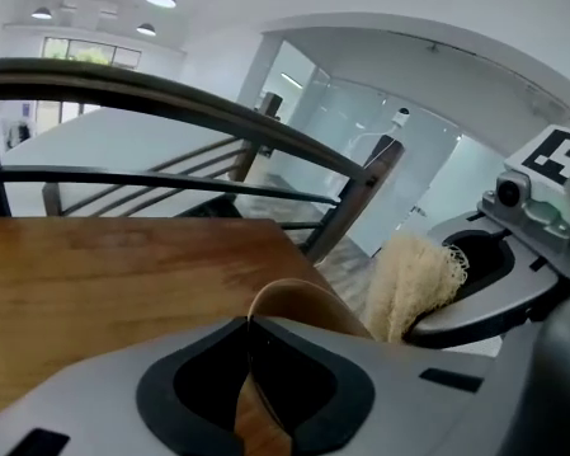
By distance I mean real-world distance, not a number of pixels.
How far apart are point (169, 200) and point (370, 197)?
6.544 ft

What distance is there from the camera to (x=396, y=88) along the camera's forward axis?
2457mm

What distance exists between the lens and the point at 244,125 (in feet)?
1.444

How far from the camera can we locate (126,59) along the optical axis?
104.58 inches

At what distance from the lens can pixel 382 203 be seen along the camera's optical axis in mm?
2946

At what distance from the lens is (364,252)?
3.125 metres

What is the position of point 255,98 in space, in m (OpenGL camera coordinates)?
(-0.396, 2.071, -2.663)

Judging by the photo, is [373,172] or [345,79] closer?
[373,172]

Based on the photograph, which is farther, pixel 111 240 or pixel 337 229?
pixel 337 229

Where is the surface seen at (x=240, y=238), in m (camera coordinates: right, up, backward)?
(-0.114, -0.027, -0.486)

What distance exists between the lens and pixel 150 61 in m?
3.032

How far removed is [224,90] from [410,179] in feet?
10.639

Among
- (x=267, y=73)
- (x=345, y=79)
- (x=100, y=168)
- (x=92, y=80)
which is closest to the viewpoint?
(x=92, y=80)

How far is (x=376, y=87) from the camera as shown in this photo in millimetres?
2711

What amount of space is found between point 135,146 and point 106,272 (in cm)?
172.8

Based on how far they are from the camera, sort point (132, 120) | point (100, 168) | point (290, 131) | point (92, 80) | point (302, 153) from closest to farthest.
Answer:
1. point (92, 80)
2. point (100, 168)
3. point (290, 131)
4. point (302, 153)
5. point (132, 120)

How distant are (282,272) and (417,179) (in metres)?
3.003

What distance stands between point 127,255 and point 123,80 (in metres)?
0.330

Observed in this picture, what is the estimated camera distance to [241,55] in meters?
2.299

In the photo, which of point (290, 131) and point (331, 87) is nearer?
point (290, 131)

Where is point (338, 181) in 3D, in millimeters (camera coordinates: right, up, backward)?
(945, 811, -3314)

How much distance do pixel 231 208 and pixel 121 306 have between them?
1.970 m

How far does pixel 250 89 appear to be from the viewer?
2521 millimetres
